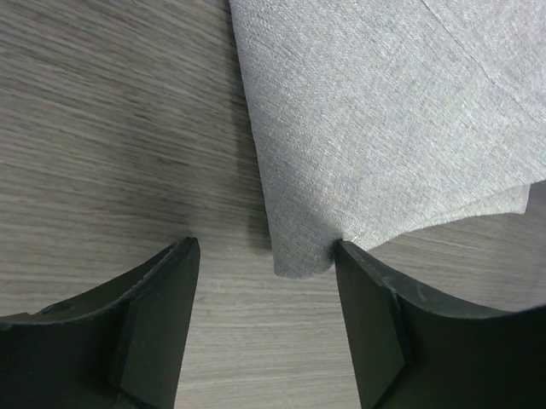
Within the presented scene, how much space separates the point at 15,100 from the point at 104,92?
0.028 m

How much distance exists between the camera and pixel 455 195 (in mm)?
191

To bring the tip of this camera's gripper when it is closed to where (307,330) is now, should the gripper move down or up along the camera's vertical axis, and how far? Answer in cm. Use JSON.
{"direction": "down", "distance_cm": 5.7}

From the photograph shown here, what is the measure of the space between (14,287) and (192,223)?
0.236 ft

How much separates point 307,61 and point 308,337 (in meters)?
0.157

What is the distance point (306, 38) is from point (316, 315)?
0.152 metres

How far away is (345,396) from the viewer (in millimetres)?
239

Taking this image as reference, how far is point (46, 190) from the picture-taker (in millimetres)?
124

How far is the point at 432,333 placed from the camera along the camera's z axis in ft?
0.202

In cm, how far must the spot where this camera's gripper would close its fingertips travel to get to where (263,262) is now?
2.9

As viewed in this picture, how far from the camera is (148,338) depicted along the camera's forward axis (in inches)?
3.47

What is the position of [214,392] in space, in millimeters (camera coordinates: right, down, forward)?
(-33, 104, 185)

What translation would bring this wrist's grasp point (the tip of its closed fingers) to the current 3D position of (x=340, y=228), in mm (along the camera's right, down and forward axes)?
(36, -7, 12)

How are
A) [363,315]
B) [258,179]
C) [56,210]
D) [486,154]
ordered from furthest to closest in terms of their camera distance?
1. [486,154]
2. [258,179]
3. [56,210]
4. [363,315]

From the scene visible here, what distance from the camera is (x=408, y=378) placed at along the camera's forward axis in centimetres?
7.4

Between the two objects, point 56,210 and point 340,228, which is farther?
point 340,228

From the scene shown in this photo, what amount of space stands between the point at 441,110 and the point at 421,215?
58 mm

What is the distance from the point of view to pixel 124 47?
122mm

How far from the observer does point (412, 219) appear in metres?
0.181

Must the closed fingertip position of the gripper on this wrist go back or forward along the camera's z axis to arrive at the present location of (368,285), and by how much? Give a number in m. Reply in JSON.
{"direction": "back", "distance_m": 0.049}

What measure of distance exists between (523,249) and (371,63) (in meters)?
0.248

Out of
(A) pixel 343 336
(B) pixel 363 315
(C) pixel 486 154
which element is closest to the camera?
(B) pixel 363 315

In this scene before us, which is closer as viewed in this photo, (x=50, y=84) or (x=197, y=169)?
(x=50, y=84)

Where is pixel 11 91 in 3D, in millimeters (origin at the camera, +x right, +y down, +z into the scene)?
(-88, -39, 111)

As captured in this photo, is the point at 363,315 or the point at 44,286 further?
the point at 44,286

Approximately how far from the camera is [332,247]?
163mm

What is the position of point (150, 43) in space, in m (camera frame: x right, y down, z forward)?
(-0.046, -0.062, 0.125)
